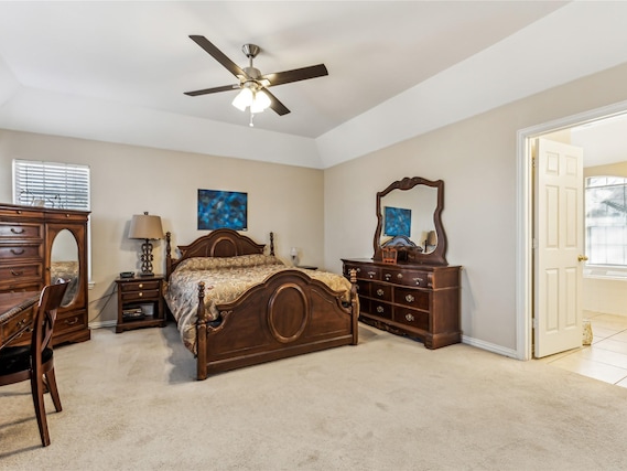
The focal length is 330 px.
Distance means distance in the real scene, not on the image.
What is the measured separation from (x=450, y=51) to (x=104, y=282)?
515 cm

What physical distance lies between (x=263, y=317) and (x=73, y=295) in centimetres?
252

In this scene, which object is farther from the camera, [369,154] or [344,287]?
[369,154]

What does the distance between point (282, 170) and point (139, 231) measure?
264 cm

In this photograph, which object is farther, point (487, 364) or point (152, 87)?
point (152, 87)

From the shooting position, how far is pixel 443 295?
12.3 feet

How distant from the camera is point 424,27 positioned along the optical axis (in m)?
2.80

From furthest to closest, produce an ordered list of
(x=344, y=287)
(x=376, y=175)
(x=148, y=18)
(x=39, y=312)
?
(x=376, y=175) > (x=344, y=287) > (x=148, y=18) > (x=39, y=312)

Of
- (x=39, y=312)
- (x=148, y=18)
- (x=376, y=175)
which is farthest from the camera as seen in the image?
(x=376, y=175)

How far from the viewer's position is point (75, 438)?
2084mm

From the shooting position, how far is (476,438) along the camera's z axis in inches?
80.8

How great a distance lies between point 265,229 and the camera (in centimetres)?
598

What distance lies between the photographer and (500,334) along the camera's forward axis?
3527 millimetres

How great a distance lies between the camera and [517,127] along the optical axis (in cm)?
336

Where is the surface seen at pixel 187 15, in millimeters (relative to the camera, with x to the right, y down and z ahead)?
(-997, -1741, 2661)

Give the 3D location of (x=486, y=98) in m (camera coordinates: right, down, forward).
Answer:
(1.83, -1.44, 3.52)

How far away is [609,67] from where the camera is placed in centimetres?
267

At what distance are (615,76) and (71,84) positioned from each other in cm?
533

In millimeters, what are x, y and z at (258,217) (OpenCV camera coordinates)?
(-971, -311, 5907)

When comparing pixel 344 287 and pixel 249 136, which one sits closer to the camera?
pixel 344 287

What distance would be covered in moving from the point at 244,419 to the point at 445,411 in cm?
141

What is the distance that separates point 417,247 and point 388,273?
55 centimetres

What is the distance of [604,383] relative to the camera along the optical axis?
9.24 feet
